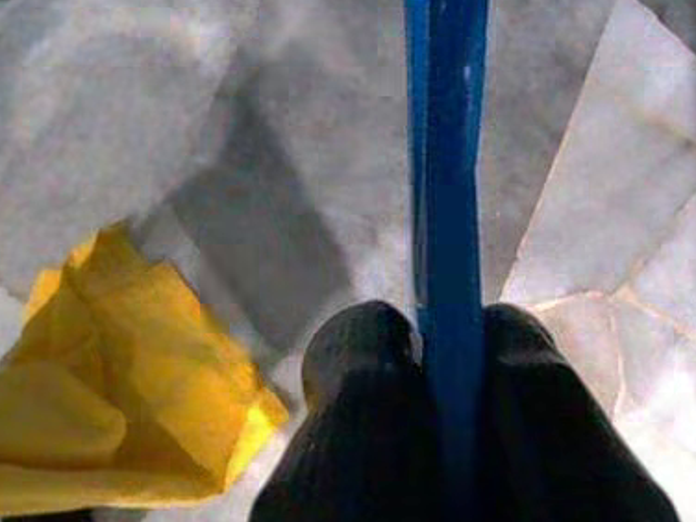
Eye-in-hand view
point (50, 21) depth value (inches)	28
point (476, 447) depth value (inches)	3
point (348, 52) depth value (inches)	26
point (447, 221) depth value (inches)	3
